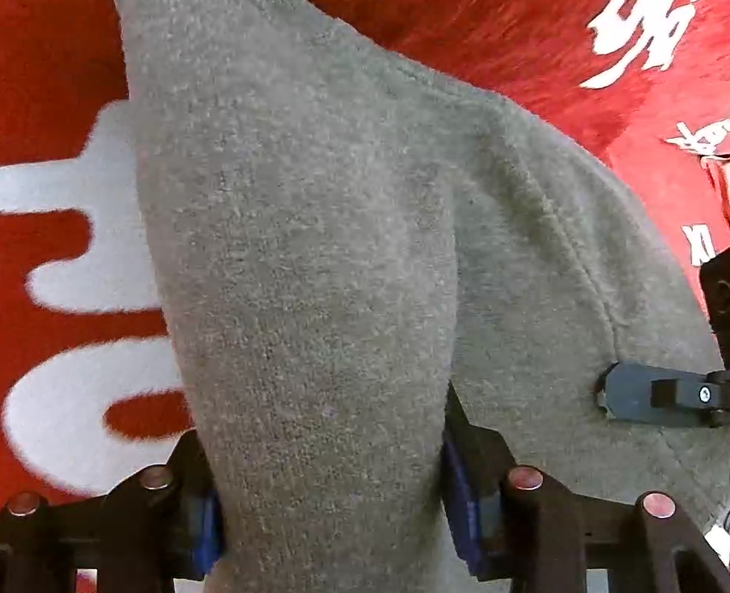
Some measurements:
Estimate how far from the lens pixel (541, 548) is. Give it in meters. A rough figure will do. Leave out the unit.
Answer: 0.06
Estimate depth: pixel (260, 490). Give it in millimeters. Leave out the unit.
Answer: 83
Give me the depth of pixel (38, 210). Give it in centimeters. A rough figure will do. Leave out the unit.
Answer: 14
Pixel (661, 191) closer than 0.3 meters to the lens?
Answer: No
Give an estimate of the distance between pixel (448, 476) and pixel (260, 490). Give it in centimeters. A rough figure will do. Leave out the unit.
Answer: 4
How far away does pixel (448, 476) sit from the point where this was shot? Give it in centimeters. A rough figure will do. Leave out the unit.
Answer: 9
